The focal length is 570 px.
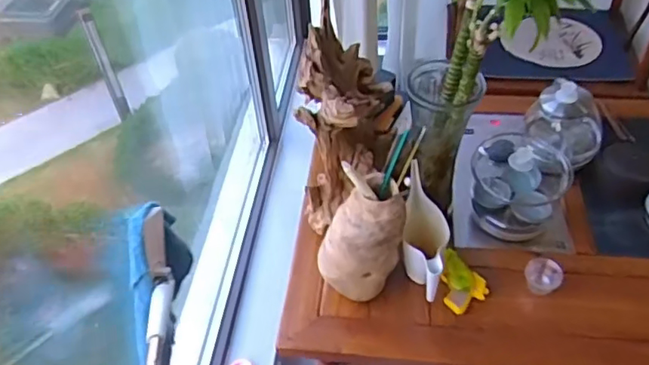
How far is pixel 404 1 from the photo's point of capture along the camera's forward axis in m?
1.961

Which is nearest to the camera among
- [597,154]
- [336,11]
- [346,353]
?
[346,353]

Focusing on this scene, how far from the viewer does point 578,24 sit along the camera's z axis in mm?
1699

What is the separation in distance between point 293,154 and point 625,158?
1.105 meters

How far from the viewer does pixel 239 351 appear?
142.8 centimetres

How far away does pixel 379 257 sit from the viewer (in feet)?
2.694

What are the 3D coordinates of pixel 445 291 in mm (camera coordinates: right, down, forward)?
(189, 170, 898)

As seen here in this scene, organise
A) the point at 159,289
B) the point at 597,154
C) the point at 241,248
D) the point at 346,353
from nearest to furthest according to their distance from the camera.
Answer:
the point at 346,353 → the point at 159,289 → the point at 597,154 → the point at 241,248

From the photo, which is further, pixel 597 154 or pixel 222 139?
pixel 222 139

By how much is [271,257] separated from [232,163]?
435mm

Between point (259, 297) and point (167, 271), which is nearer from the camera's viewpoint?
point (167, 271)

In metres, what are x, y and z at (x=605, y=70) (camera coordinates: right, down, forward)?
(0.820, -0.327, 1.676)

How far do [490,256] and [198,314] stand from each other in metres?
0.832

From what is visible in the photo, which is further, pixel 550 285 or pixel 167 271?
pixel 167 271

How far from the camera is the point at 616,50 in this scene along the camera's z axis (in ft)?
5.591

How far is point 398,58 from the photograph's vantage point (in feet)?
6.898

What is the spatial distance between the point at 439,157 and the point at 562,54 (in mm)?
991

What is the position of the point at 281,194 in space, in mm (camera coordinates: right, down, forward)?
(-136, 37, 1806)

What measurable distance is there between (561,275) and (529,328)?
96 mm

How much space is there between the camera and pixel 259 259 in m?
1.633

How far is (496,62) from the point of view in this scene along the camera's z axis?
175.4 centimetres

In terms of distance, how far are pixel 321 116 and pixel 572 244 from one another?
0.501 meters

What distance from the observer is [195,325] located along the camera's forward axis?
1515 millimetres
